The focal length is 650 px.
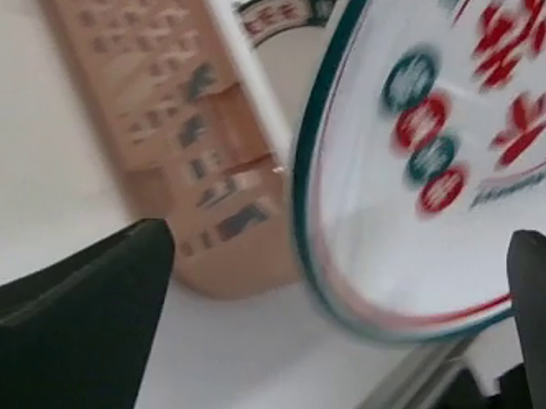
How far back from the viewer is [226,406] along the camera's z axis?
1.543ft

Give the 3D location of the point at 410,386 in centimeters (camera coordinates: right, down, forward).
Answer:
(13.7, 18.1, 64.0)

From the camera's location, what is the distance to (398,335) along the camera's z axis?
194 mm

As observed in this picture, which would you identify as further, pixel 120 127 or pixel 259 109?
pixel 120 127

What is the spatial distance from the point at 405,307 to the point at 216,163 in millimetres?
230

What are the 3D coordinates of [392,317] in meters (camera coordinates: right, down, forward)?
(0.035, 0.033, 0.190)

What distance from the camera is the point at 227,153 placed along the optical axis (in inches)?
13.90

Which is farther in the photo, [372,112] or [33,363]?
[372,112]

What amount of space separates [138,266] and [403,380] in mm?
547

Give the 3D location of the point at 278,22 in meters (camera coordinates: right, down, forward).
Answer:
(0.005, -0.131, 0.460)

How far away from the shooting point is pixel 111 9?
435 millimetres

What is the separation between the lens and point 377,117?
5.77 inches

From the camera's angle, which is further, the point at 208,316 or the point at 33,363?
the point at 208,316

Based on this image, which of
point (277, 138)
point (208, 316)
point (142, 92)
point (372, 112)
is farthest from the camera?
point (208, 316)

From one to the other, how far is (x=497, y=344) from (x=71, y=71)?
1.965 feet

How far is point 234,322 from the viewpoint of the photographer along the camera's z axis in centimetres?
50.4

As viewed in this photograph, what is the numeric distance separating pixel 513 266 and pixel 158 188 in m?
0.34

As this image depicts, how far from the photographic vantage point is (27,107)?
44.6cm

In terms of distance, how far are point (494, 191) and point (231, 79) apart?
197 millimetres

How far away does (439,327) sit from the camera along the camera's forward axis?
0.20 meters

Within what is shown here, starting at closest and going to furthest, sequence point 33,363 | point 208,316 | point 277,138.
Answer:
point 33,363 < point 277,138 < point 208,316

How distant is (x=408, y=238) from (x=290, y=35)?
1.010 feet

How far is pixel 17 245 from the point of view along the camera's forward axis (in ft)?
1.33
